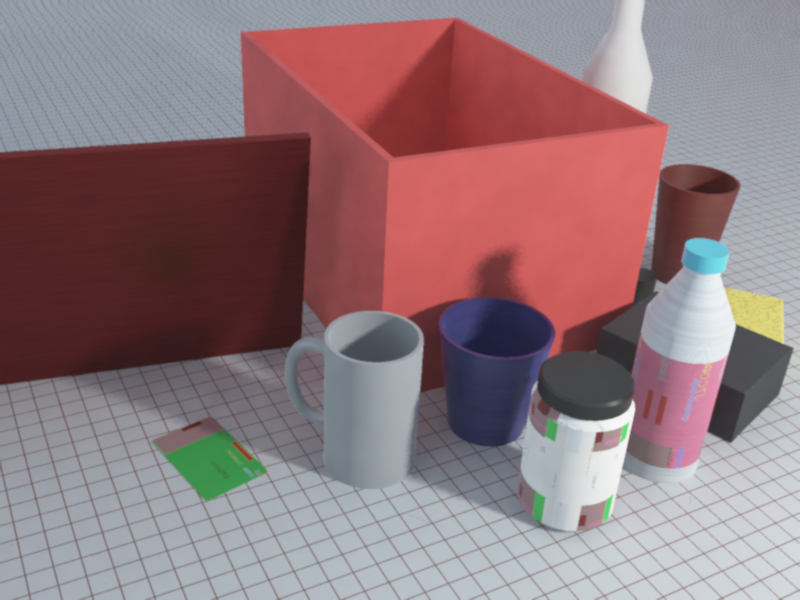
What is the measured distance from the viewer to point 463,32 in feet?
3.430

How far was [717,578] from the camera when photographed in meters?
0.630

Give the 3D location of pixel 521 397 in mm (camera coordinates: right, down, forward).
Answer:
(95, 76, 713)

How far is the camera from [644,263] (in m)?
1.030

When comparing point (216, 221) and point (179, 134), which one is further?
point (179, 134)

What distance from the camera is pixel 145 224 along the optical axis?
2.342 ft

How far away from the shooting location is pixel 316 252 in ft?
2.837

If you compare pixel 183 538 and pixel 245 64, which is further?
pixel 245 64

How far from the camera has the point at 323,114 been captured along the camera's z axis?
2.560 feet

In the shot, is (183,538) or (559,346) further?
(559,346)

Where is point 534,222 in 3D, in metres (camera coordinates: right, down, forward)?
(0.112, -0.064, 0.761)

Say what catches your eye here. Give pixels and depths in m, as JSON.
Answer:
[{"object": "bottle", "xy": [680, 366], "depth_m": 0.658}, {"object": "cup", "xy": [689, 212], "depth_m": 0.932}]

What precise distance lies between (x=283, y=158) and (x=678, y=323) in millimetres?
321

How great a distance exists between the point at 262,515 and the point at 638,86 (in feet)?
2.028

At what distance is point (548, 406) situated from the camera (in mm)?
623

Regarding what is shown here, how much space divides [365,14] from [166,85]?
0.625m

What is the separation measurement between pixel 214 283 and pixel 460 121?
438 millimetres

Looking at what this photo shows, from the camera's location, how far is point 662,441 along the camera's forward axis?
693mm
